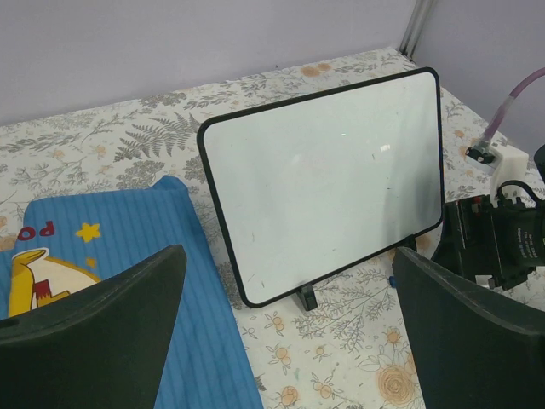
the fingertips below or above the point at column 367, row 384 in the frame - Above
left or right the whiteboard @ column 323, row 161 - Right
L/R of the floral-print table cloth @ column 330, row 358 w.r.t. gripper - Right
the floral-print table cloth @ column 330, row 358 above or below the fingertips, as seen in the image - Below
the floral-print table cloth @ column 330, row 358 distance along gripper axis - 5.1 cm
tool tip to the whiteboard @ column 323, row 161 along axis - 20.8 cm
